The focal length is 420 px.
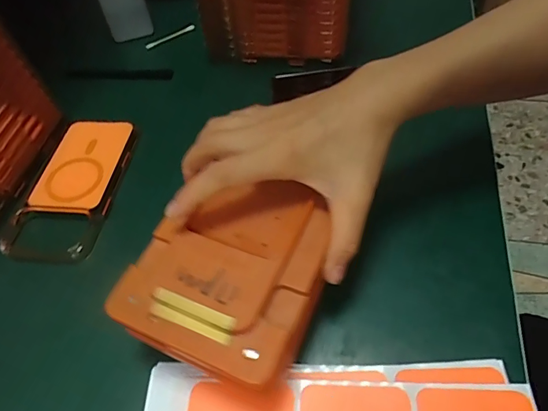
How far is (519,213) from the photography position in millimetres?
1235

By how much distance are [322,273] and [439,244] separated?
132mm

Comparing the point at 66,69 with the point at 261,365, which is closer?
the point at 261,365

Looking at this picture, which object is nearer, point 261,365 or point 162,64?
point 261,365

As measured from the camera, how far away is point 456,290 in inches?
12.56

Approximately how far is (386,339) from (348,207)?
10.4 centimetres

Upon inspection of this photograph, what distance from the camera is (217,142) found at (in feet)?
0.947

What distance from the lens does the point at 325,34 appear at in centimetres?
46.0

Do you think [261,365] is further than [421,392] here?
No

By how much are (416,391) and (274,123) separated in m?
0.198

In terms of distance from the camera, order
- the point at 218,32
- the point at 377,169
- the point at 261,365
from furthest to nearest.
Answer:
the point at 218,32, the point at 377,169, the point at 261,365

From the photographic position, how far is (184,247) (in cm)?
27.4

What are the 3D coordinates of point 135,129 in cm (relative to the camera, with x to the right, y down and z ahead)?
(-14.7, -8.1, 44.8)

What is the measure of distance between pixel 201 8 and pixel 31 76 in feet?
0.627

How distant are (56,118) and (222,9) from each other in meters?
0.214

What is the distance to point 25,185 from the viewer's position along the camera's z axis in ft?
1.346

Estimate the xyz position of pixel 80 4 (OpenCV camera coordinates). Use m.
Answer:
(-0.269, -0.280, 0.586)

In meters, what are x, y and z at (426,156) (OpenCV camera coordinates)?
(0.143, -0.046, 0.395)

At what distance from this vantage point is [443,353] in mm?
286

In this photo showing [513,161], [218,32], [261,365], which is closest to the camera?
[261,365]

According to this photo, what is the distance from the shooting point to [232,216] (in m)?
0.288

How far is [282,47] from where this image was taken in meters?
0.481
